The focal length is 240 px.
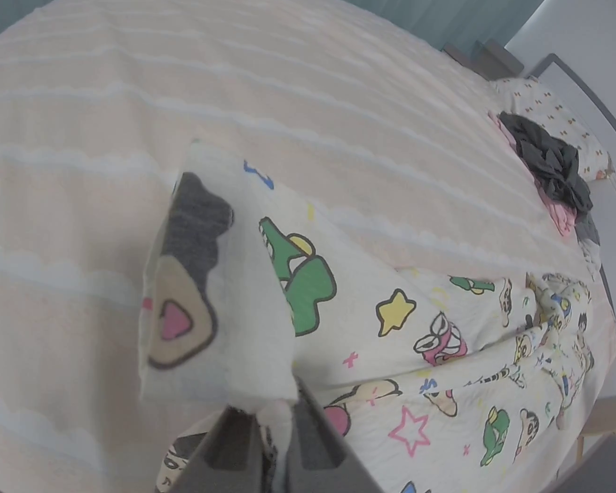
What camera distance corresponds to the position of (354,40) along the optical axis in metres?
0.402

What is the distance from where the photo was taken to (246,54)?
0.767 ft

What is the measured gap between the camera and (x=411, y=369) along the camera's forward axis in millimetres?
141

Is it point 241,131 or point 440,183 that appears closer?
point 241,131

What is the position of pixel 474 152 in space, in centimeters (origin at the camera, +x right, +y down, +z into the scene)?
(28.9, -15.9, 36.8)

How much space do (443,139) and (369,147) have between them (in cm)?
17.7

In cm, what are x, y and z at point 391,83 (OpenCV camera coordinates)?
(14.2, -26.1, 34.8)

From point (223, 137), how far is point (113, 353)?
157 millimetres

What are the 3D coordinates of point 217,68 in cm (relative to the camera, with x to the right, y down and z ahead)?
(-8.7, -18.1, 20.3)

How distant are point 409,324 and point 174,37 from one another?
37.3 cm

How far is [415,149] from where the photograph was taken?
10.65 inches

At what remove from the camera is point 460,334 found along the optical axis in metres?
0.164

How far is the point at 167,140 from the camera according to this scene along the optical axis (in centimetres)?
14.5

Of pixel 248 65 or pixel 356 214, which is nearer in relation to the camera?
pixel 356 214

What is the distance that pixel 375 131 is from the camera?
251 mm

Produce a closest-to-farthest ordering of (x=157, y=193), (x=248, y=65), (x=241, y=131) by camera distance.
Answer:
(x=157, y=193) → (x=241, y=131) → (x=248, y=65)

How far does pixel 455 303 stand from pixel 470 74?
1.274 m

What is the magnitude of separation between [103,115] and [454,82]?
85.1cm

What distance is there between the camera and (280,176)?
17.0cm

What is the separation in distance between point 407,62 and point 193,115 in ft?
1.791

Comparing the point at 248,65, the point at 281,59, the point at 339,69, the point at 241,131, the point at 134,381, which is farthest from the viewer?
the point at 339,69

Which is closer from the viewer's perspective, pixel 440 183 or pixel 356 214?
pixel 356 214

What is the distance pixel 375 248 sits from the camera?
0.176 meters
